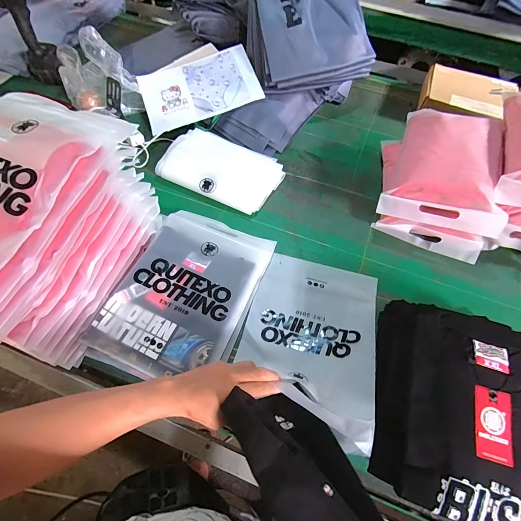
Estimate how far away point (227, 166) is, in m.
0.731
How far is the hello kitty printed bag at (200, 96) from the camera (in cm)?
86.1
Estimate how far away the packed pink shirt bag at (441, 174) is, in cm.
67.6
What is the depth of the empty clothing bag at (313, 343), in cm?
55.1
